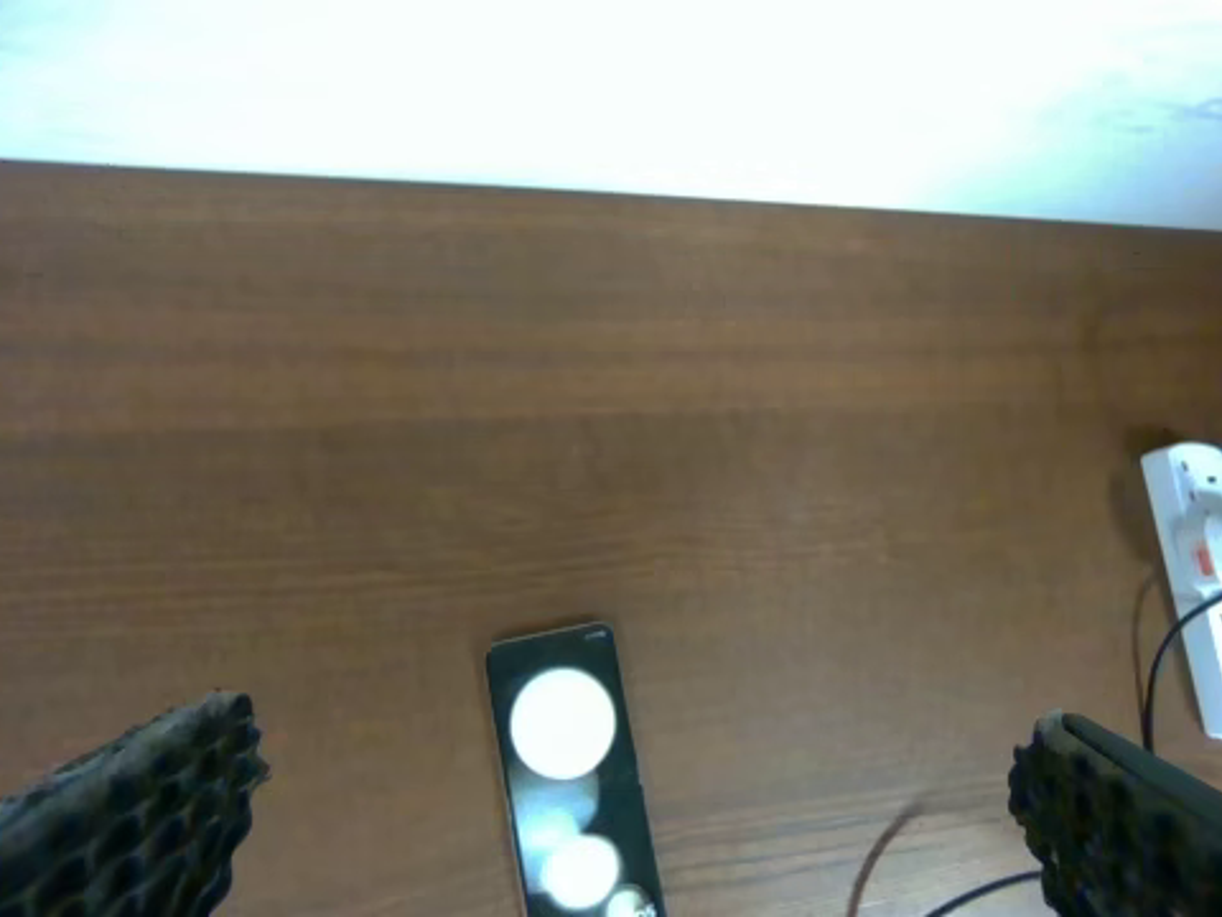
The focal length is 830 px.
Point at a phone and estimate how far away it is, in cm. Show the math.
Location: (579, 816)
Edges: (508, 791), (638, 767)
Apparent span = √((638 − 508)² + (791 − 767)²) = 132 px
Actual span ≈ 6.9 cm
Distance = focal length × actual span / apparent span = 830 × 6.9 / 132 = 43.4 cm
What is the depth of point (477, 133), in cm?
45.7
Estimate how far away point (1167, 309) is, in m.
0.665
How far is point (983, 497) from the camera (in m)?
0.562
